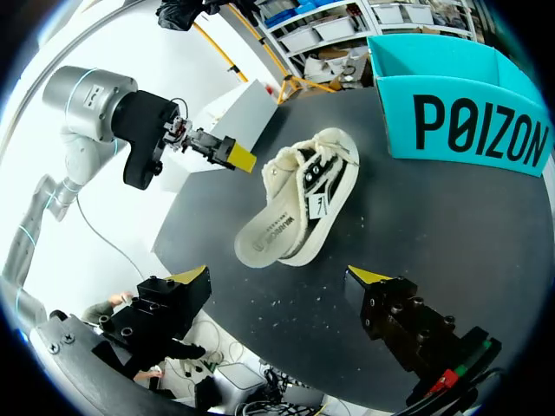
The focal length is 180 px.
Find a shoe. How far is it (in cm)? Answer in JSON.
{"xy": [309, 179], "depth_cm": 24.5}
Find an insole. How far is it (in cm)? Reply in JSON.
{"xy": [270, 233], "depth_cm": 25.7}
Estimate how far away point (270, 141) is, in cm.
50.6
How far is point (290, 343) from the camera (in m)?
0.216
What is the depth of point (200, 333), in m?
1.122
